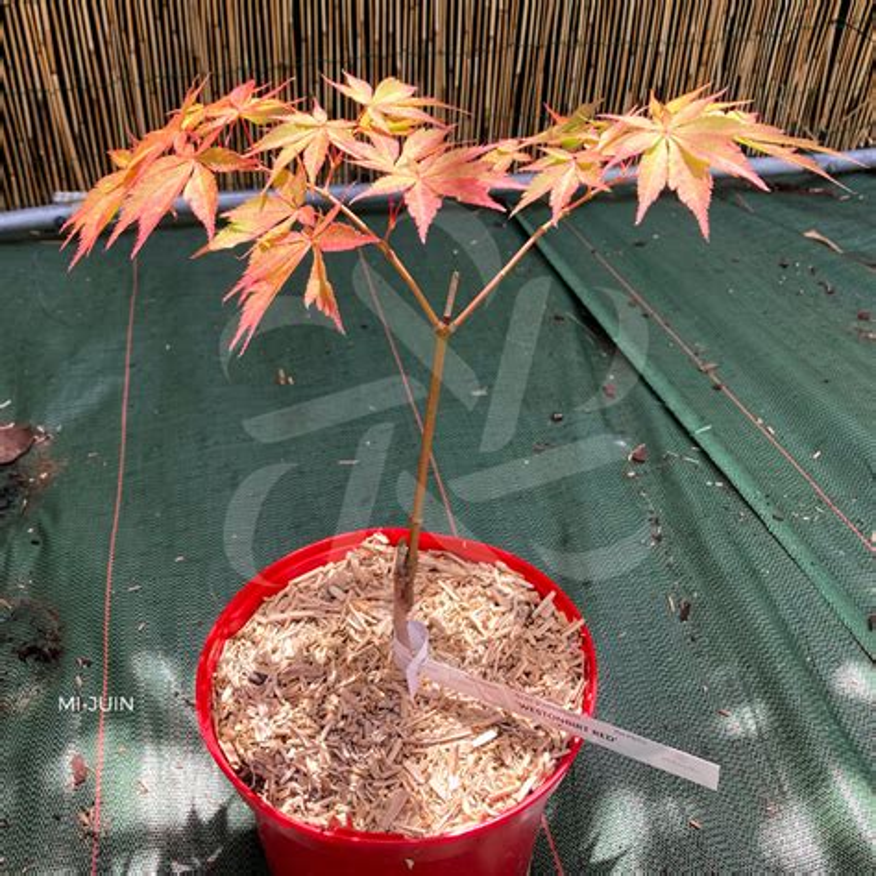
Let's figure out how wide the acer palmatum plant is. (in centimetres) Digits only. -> 31.5
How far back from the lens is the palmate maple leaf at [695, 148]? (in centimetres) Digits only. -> 55.2
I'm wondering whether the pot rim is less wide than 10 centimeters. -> No.
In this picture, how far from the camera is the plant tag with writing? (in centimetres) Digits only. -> 60.9
